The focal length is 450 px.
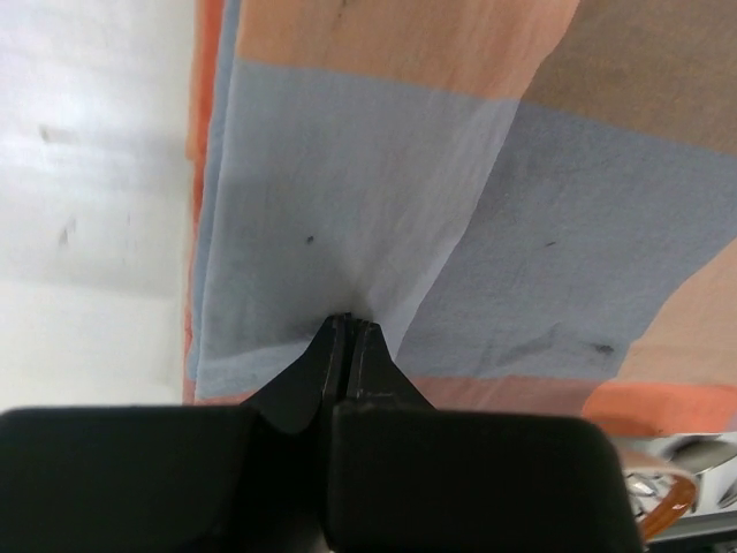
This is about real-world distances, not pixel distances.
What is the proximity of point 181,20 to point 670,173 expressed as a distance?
0.14 m

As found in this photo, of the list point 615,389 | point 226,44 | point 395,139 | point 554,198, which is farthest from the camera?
point 615,389

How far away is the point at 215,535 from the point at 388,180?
0.306ft

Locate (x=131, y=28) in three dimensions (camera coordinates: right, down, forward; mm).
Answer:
(-44, -47, 84)

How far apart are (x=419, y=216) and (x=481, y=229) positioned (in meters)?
0.02

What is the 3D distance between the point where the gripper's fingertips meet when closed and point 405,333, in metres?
0.02

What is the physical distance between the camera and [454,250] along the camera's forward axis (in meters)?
0.14

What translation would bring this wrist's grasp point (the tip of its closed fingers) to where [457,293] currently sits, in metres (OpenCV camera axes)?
(0.036, -0.012, 0.003)

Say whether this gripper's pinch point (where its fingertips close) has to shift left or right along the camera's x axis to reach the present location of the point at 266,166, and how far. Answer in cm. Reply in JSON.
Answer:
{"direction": "left", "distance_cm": 1.8}

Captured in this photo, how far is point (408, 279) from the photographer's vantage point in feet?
0.46

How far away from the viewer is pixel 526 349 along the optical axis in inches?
6.95

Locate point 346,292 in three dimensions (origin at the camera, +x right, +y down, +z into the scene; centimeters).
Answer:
(-0.7, 0.3, 13.7)

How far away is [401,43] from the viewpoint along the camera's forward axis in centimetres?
9.6

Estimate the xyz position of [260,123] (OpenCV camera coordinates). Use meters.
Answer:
(-0.024, -0.035, 0.100)

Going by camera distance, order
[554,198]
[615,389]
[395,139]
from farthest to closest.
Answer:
[615,389]
[554,198]
[395,139]

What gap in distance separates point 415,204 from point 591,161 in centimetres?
5.2

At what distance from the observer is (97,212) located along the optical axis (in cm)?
10.7

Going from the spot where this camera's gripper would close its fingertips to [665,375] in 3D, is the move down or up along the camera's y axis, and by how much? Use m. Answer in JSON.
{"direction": "down", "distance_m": 0.027}

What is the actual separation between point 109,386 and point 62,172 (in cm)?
7.8

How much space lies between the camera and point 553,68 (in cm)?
10.8

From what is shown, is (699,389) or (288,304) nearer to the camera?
(288,304)

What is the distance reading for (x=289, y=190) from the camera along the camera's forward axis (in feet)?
0.37

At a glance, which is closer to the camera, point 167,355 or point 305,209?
point 305,209

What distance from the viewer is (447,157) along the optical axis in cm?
11.7

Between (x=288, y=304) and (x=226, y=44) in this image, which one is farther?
(x=288, y=304)

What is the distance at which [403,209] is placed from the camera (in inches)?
4.87

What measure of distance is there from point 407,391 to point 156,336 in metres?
0.09
